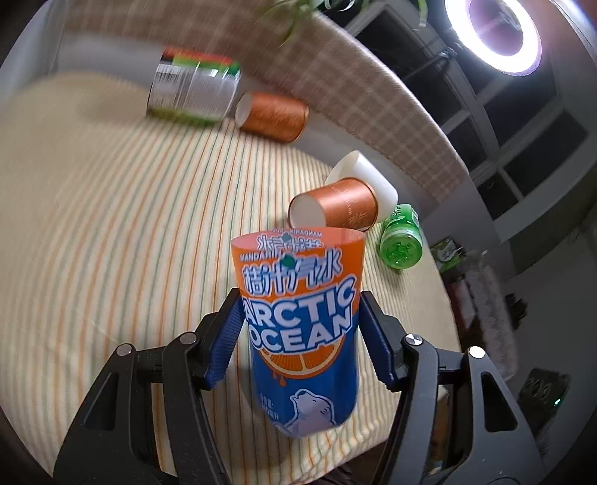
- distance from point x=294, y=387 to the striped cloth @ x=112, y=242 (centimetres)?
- It comes to 15.1 cm.
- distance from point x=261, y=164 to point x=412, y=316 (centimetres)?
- It comes to 30.4 cm.
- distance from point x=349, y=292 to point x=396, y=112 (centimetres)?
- It comes to 36.6 cm.
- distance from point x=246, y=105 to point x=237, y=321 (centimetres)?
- It comes to 26.0 cm.
